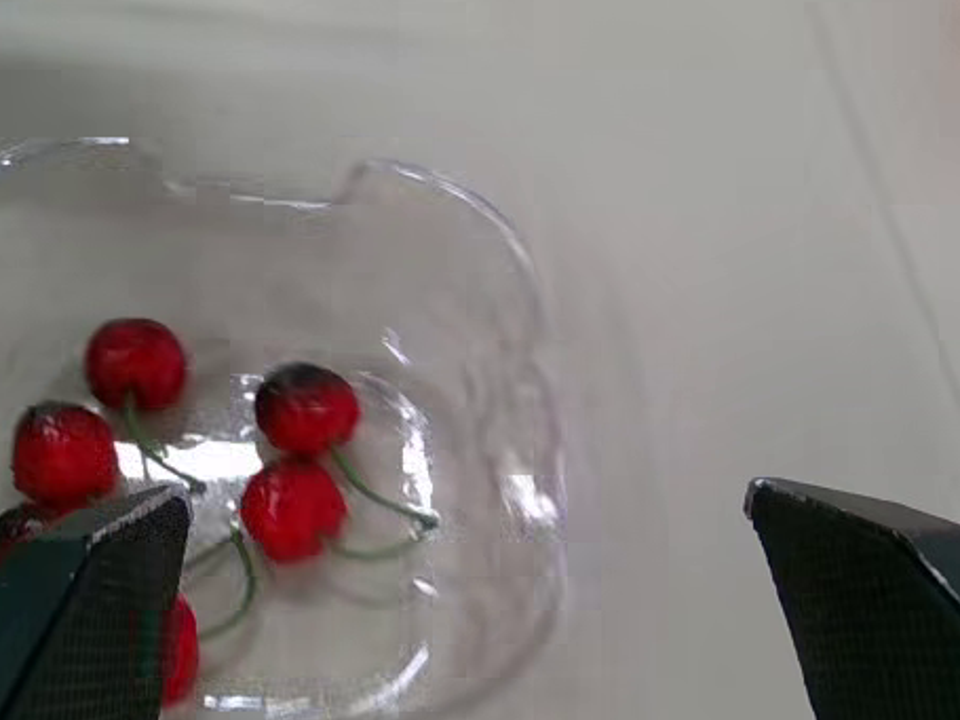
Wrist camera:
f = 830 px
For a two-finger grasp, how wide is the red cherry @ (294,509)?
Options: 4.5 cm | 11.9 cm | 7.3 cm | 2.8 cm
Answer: 2.8 cm
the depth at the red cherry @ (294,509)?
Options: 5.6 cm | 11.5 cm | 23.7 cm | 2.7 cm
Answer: 23.7 cm
